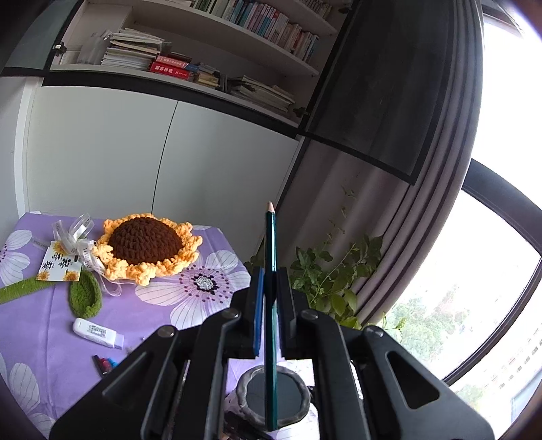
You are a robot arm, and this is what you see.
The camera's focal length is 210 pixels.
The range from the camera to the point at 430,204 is 51.7 cm.
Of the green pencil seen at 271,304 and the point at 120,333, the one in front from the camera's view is the green pencil seen at 271,304.
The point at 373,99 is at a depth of 60.2 cm.
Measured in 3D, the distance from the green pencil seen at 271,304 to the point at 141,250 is 26.4 cm.
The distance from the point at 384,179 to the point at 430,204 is 18.9 cm.
